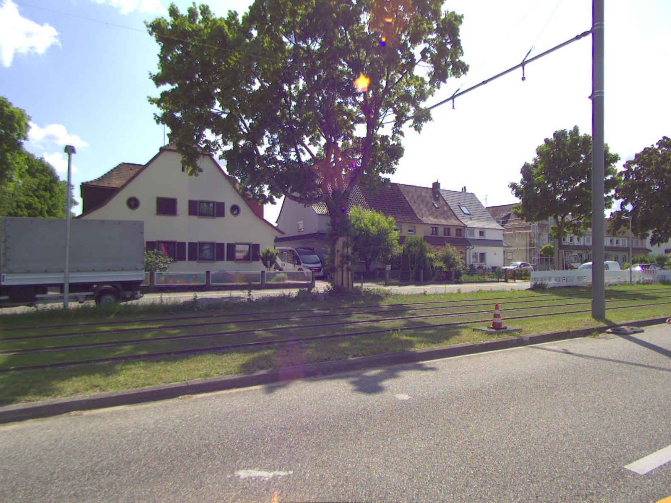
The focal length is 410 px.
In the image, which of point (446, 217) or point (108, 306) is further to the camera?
point (446, 217)

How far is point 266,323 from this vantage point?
32.3 feet

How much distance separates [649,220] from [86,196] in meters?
45.4

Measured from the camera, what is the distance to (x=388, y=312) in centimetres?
1219

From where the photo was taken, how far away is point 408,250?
110ft

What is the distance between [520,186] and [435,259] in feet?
26.8

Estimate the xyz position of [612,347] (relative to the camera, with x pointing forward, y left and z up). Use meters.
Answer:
(7.37, -4.92, -1.64)

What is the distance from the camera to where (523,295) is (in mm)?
17852

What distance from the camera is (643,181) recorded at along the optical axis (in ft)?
116

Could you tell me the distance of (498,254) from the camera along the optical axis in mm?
50634

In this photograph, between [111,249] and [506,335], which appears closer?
[506,335]

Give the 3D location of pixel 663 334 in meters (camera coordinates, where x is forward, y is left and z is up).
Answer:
(8.72, -6.86, -1.67)

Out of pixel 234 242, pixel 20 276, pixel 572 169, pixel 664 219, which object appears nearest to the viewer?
pixel 20 276

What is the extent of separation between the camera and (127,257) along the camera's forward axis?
13.2 metres

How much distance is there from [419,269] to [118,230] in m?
21.9

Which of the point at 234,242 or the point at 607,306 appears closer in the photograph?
the point at 607,306

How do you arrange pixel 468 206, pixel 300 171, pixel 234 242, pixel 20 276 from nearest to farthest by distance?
pixel 20 276 → pixel 300 171 → pixel 234 242 → pixel 468 206

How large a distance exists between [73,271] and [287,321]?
721 cm

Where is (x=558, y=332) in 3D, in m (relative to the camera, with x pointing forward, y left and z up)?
(8.88, -4.77, -1.67)

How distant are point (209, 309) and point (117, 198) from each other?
666 inches

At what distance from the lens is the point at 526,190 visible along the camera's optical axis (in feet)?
84.5

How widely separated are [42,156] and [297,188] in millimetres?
34888

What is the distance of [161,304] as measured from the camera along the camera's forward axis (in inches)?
480
